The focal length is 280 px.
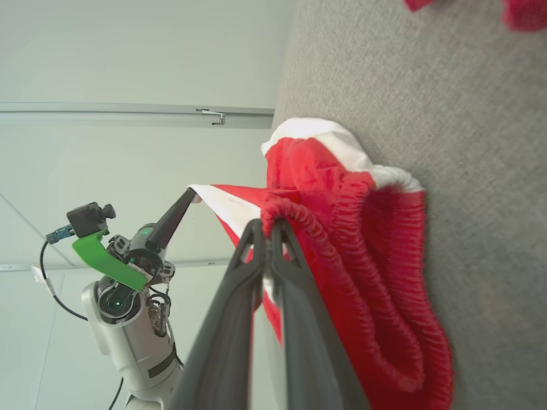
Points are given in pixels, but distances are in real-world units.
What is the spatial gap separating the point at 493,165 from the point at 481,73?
27 millimetres

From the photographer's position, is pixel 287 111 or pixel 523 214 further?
pixel 287 111

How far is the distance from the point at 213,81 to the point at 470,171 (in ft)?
2.160

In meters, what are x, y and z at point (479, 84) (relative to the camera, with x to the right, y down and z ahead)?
(0.060, -0.035, 0.083)

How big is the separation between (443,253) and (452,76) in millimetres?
62

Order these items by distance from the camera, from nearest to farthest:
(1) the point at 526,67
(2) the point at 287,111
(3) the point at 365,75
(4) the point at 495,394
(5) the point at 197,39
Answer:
(1) the point at 526,67
(4) the point at 495,394
(3) the point at 365,75
(2) the point at 287,111
(5) the point at 197,39

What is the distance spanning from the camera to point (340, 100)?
162mm

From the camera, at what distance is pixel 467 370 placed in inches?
4.20

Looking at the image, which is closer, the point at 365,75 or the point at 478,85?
the point at 478,85

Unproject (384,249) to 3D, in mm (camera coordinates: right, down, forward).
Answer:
(46, 19, 120)

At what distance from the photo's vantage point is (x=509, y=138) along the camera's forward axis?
0.079 m

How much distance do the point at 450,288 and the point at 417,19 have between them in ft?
0.325

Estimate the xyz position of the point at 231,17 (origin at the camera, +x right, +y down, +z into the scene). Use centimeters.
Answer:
(-8.5, -38.3, 56.0)

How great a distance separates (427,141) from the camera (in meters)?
0.105

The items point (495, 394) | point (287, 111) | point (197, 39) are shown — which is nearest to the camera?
point (495, 394)

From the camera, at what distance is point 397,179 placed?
111 millimetres

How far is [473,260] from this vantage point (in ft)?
0.315

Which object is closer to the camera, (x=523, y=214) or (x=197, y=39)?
(x=523, y=214)

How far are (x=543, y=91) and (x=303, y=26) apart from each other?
196 millimetres

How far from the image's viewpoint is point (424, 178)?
109mm

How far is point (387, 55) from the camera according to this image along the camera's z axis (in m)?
0.119

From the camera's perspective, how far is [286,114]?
28.8cm

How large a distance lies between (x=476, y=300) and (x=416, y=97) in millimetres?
75
